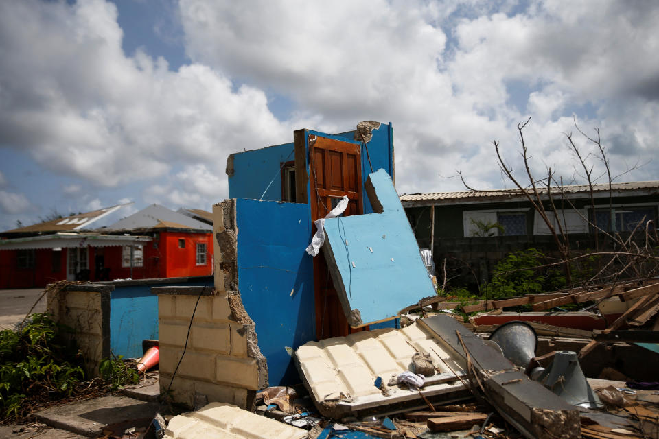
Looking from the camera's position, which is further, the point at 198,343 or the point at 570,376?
the point at 198,343

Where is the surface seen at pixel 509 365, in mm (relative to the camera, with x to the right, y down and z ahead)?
(1760, 1430, 4348)

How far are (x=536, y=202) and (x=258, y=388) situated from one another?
12.1 meters

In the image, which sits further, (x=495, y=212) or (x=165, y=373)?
(x=495, y=212)

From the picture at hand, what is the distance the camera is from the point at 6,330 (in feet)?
19.6

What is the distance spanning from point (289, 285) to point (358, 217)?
1319mm

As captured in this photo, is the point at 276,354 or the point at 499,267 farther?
the point at 499,267

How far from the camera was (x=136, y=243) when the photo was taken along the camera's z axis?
867 inches

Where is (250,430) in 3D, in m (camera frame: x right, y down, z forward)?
(-0.67, 1.79, 3.76)

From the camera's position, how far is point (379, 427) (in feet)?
12.6

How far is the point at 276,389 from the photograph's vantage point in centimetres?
466

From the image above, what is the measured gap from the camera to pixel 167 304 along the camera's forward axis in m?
5.10

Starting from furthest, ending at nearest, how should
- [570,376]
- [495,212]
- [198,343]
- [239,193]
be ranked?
1. [495,212]
2. [239,193]
3. [198,343]
4. [570,376]

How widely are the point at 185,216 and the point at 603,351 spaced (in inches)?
1173

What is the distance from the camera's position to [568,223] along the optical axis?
14406mm

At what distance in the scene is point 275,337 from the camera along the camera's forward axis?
488 centimetres

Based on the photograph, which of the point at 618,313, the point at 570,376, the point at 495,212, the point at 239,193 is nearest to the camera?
the point at 570,376

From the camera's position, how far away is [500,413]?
12.7 ft

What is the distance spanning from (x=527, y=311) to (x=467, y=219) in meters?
6.82

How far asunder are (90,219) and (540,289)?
29.9 m

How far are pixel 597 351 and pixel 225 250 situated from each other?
4540 millimetres

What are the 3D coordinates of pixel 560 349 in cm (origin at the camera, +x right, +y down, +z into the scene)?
(290, 163, 556)

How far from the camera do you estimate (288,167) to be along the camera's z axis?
7.13 metres
